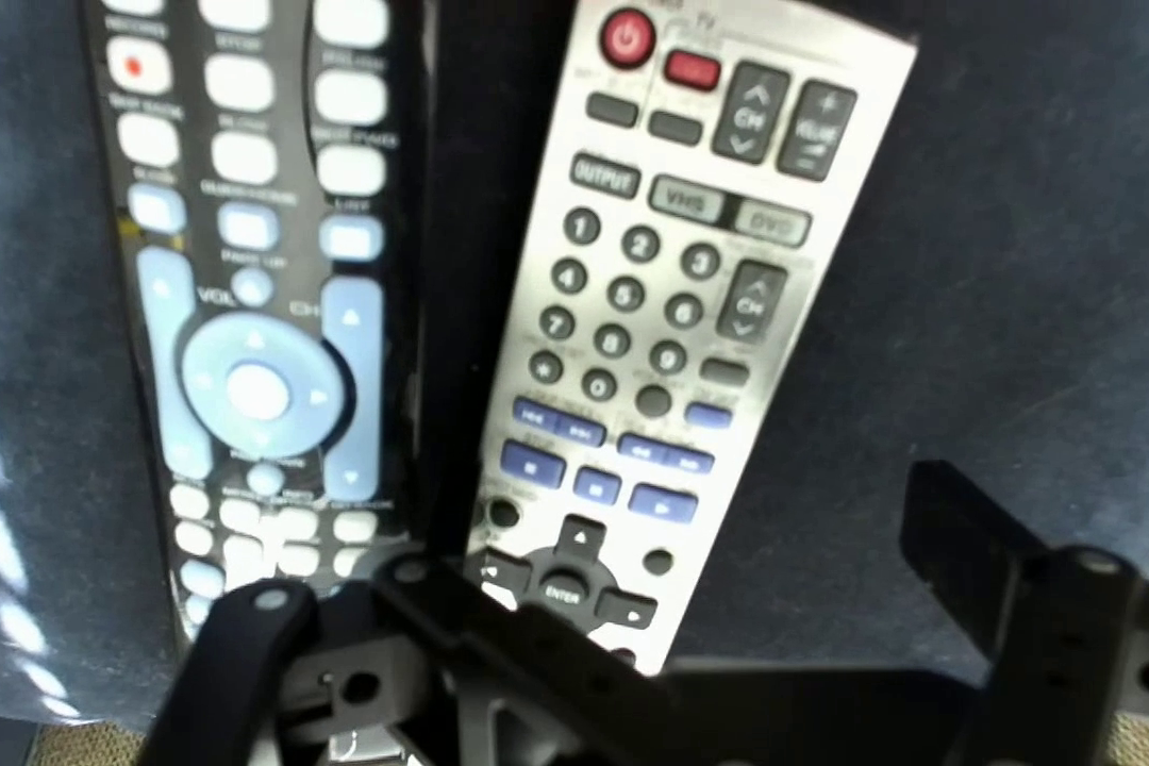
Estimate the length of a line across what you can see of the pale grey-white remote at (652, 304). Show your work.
True size ≈ 5.0 cm
Opposite edges: (522, 250), (787, 361)
Size in pixels = sqrt((787 - 522)^2 + (361 - 250)^2) = 287 px
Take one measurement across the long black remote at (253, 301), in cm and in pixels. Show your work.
True size ≈ 4.2 cm
Opposite edges: (134, 319), (415, 279)
Size in pixels = sqrt((415 - 134)^2 + (319 - 279)^2) = 284 px
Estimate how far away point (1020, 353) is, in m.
0.16
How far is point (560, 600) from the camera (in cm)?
16.1
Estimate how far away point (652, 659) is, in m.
0.17
